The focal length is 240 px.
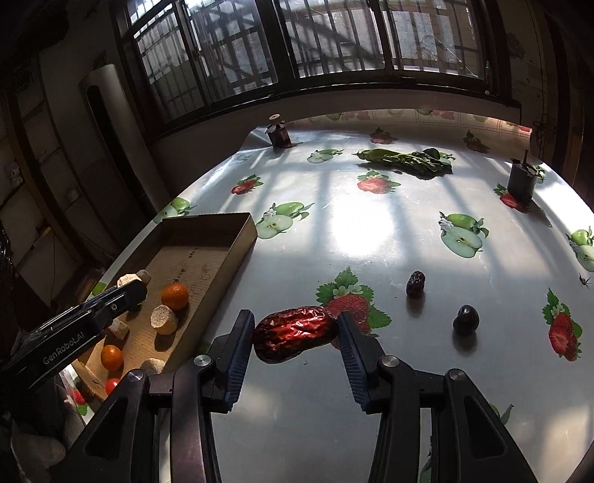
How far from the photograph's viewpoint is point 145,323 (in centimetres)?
24.3

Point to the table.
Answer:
(373,228)

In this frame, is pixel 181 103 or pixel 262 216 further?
pixel 181 103

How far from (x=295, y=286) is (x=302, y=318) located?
0.466 feet

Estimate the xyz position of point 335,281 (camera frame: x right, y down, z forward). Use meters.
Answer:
(0.041, 0.042, 0.242)

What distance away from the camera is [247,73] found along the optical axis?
4.078 ft

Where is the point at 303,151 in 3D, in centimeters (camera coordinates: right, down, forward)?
(1.8, -22.9, 56.7)

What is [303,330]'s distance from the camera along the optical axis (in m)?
0.10

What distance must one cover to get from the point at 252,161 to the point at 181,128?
4.397 feet

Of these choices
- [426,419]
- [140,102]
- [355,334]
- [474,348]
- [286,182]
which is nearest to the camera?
[355,334]

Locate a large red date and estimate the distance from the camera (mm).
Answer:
(293, 333), 100 mm

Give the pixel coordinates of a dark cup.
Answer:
(521,181)

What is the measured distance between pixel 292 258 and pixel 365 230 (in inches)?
3.95

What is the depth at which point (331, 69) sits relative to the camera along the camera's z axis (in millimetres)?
1096

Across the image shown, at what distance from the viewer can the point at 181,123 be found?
1603mm

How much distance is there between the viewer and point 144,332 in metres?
0.23

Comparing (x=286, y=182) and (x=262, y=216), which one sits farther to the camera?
(x=286, y=182)

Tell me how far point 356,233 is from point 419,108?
1098 millimetres

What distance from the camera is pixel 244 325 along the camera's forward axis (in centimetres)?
9.7

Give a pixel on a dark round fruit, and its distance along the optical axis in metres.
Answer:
(466, 318), 0.153 metres

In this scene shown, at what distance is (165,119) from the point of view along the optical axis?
1.69 metres

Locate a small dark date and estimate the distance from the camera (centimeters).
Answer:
[415, 283], 19.6 centimeters

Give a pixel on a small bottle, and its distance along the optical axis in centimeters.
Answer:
[279,133], 62.5 centimeters
